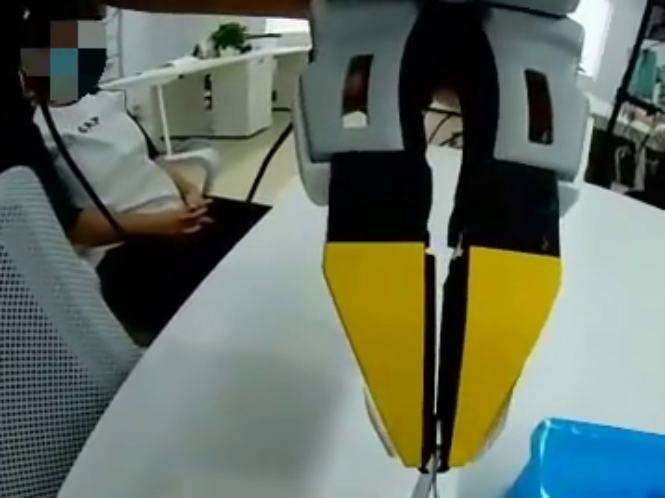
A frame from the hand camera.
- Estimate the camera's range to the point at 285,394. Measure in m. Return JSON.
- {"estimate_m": 0.219}
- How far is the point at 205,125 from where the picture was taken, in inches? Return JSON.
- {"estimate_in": 138.9}
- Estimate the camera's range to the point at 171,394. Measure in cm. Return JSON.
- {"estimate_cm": 21.9}
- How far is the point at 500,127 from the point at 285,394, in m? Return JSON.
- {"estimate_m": 0.189}
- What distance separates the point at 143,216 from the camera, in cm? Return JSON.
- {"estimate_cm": 75.2}
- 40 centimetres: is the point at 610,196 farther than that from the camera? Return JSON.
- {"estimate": true}
